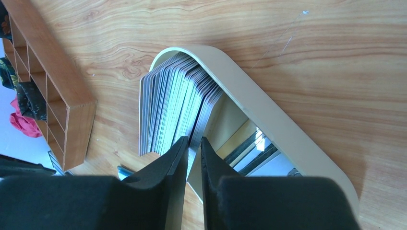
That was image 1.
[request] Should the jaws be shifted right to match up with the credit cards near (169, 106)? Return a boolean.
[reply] False
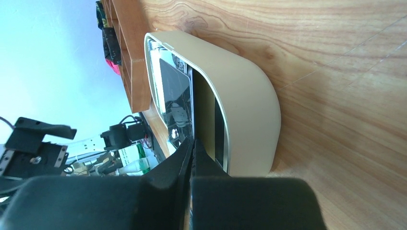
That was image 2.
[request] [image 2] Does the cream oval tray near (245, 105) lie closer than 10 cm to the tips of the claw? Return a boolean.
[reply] True
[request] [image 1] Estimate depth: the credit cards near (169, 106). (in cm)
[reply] 14.5 cm.
